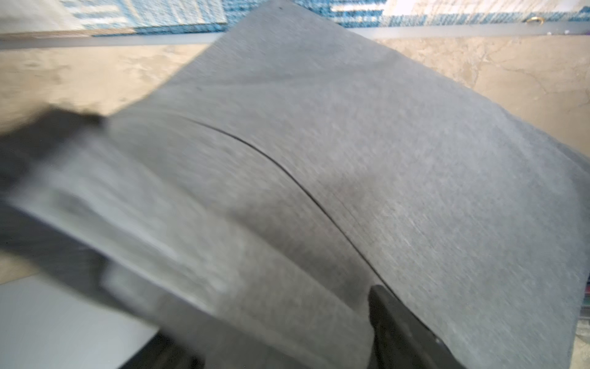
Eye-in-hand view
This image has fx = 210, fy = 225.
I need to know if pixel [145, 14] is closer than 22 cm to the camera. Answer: Nope.
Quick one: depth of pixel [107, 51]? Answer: Around 27.6 cm.
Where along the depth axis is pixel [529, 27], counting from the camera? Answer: Around 27.4 cm.
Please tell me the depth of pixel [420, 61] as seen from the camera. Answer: Around 25.5 cm.
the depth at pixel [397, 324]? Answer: Around 7.6 cm.
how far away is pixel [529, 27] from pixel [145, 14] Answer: Around 51.0 cm.
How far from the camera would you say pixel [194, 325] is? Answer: Around 7.6 cm.
